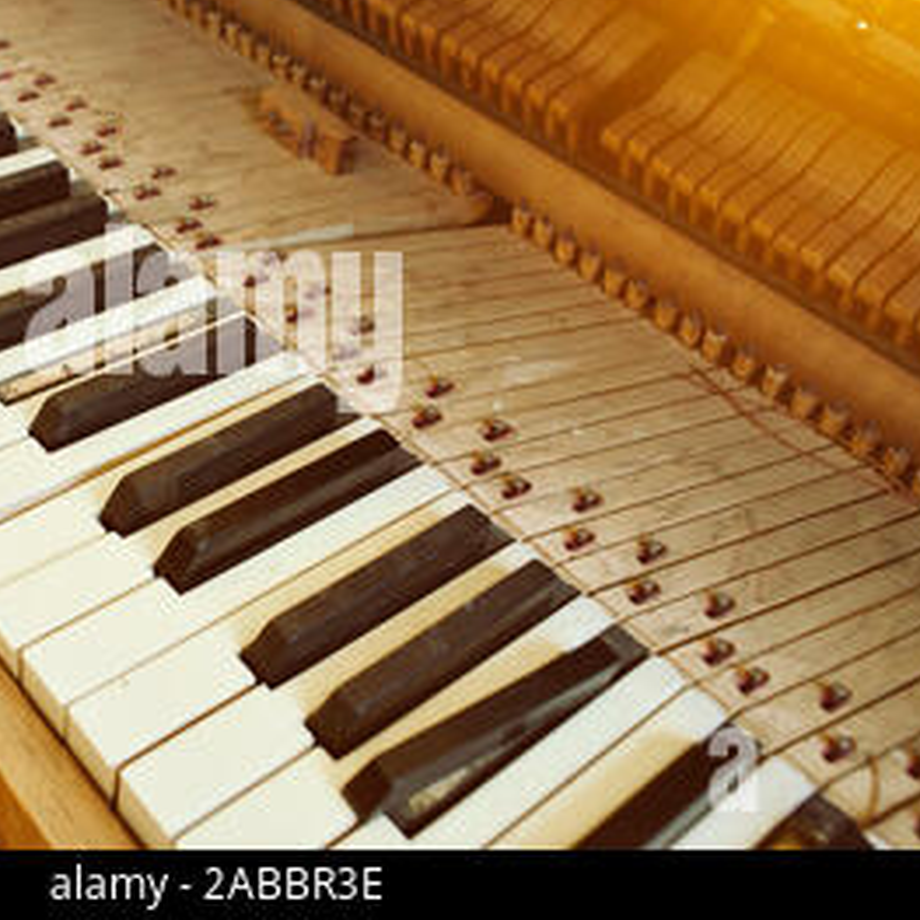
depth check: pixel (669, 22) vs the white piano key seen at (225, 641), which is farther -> Pixel (669, 22) sits farther back.
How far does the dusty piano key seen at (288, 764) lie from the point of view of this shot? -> Roughly 42.5cm.
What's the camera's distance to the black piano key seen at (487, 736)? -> It's about 42.5cm away.
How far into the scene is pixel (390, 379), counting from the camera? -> Approximately 52.2cm.
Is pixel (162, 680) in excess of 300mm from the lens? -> yes
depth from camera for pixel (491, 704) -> Depth: 43.2cm.
